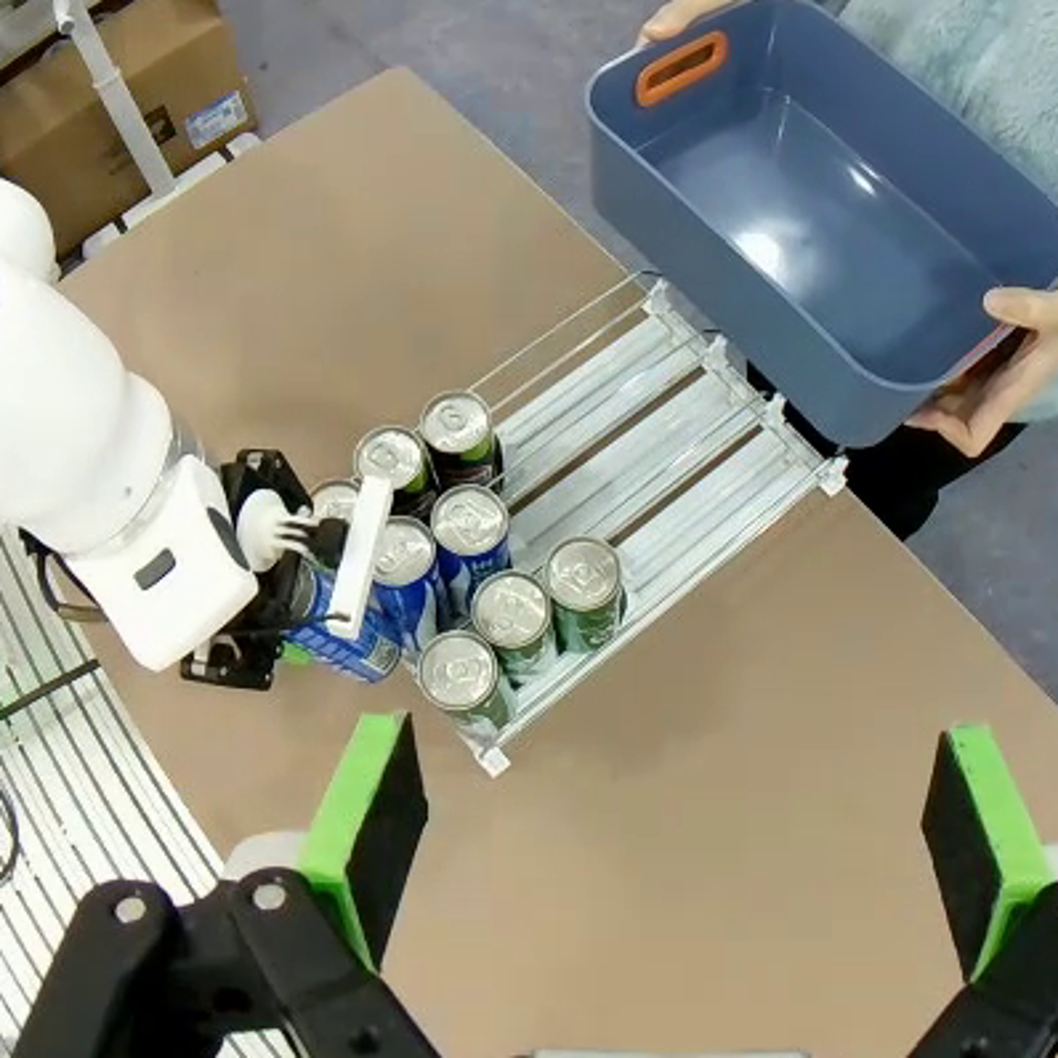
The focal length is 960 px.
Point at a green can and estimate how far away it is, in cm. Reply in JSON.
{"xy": [583, 572], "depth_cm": 62.1}
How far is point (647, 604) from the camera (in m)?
0.75
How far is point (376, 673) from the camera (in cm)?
68.4
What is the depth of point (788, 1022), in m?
0.63
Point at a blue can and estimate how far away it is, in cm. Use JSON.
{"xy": [469, 519], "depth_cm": 63.1}
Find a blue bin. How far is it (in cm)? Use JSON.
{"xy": [830, 213], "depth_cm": 67.6}
